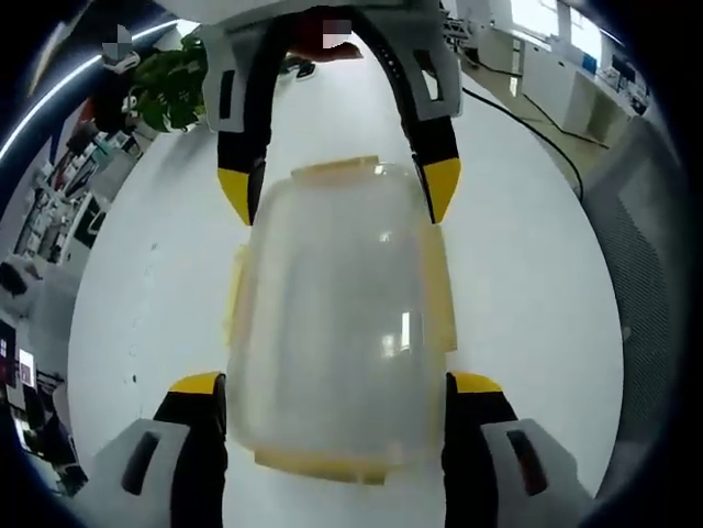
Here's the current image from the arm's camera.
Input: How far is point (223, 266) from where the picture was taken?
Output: Roughly 23.2 centimetres from the viewpoint.
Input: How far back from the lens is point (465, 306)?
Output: Maybe 15.5 centimetres.
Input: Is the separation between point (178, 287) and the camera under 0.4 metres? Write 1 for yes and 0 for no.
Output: 1
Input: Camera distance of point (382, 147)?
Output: It's 24.3 centimetres away.
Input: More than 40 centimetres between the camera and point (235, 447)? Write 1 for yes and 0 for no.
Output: 0
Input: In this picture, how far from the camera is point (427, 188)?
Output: 11.1 centimetres, roughly.
